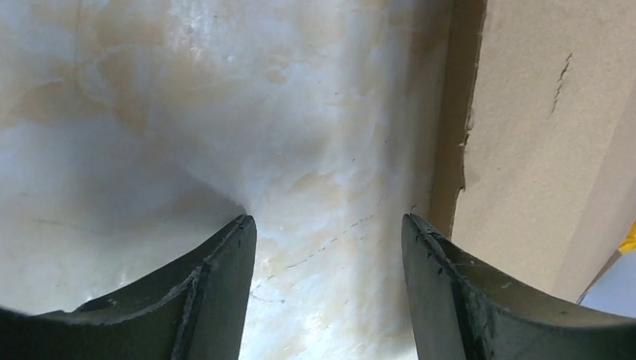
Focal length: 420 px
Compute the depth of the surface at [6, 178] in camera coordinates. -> It's about 99 millimetres away.
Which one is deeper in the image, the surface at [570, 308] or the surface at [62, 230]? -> the surface at [62, 230]
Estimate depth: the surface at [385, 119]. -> Estimated at 174 millimetres.
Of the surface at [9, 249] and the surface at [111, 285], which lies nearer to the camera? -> The surface at [9, 249] is nearer the lens.
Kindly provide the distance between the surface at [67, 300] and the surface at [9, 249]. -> That's roughly 25 millimetres.
